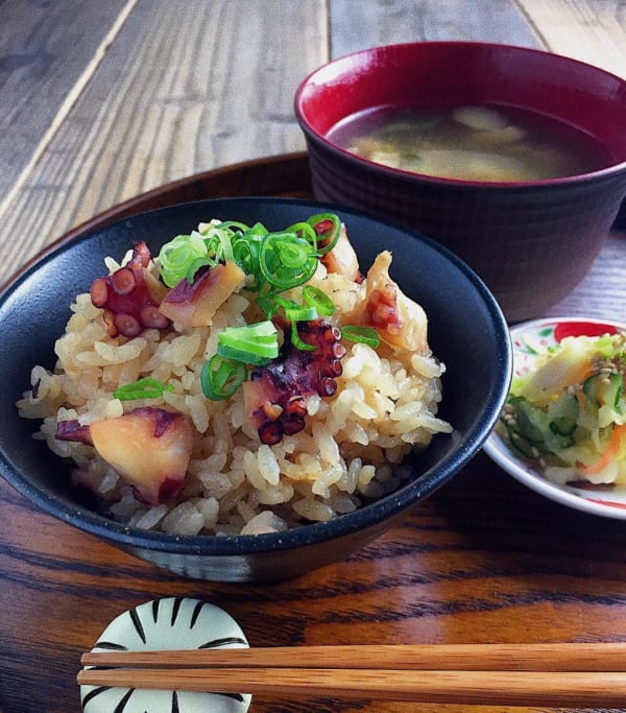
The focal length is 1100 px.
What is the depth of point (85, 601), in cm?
26.5
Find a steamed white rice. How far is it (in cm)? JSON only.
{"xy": [224, 434], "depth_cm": 25.9}
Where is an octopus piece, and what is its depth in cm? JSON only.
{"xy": [141, 449], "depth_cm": 24.6}
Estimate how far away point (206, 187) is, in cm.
39.5
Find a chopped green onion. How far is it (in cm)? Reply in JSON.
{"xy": [142, 389], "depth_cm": 26.0}
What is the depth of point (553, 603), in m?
0.27
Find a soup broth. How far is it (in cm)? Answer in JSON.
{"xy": [472, 142], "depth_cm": 36.9}
